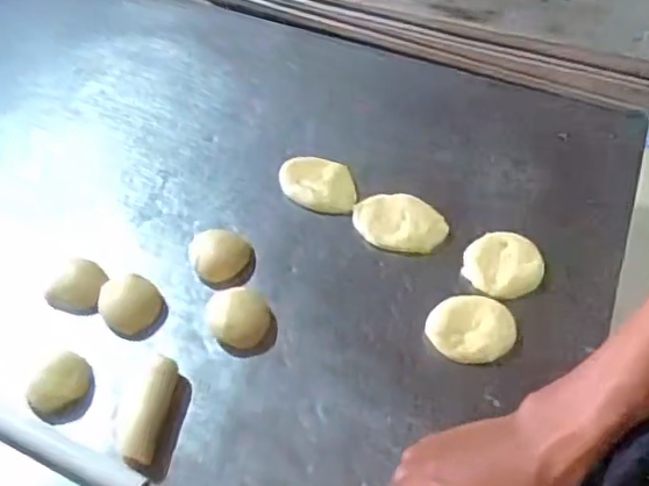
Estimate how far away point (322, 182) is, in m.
0.70
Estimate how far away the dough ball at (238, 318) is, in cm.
60.0
